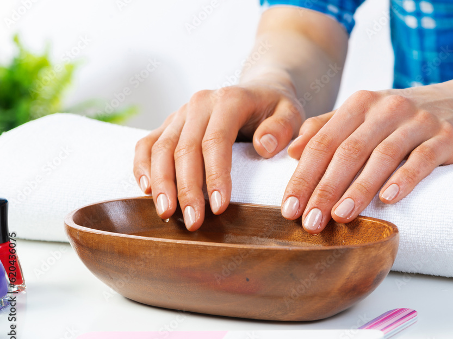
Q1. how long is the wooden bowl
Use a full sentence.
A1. In real life, the wooden bowl is about 191 mm long.

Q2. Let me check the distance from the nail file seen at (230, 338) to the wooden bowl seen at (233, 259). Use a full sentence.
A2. The distance of the nail file seen at (230, 338) from the wooden bowl seen at (233, 259) is about 46 mm.

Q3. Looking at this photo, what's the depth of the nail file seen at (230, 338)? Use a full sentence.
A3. The distance from the camera to the nail file seen at (230, 338) is 431 mm.

